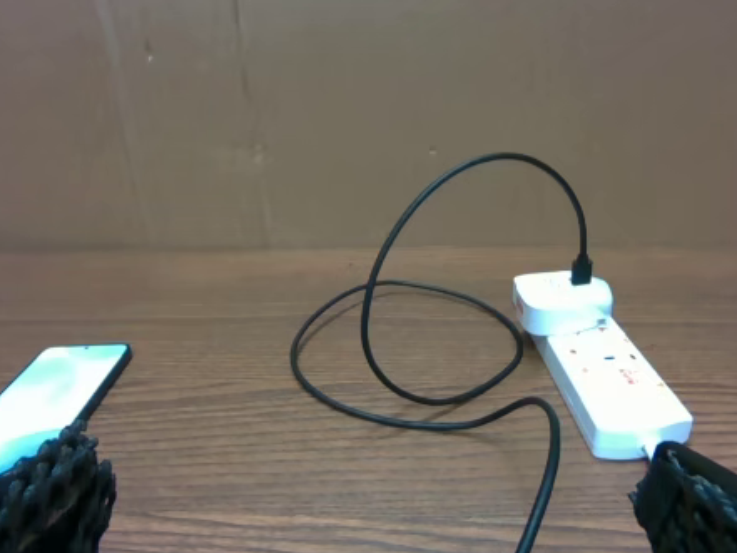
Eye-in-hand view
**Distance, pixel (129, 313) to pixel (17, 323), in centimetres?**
Just about 10.6 cm.

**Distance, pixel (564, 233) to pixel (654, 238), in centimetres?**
Just about 10.2 cm.

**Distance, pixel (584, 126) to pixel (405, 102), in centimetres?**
Just about 18.8 cm.

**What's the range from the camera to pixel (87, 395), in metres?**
Approximately 0.403 m.

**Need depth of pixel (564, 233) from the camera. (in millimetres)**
Somewhere near 611 mm.

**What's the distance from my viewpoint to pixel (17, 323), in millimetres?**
529 mm, roughly.

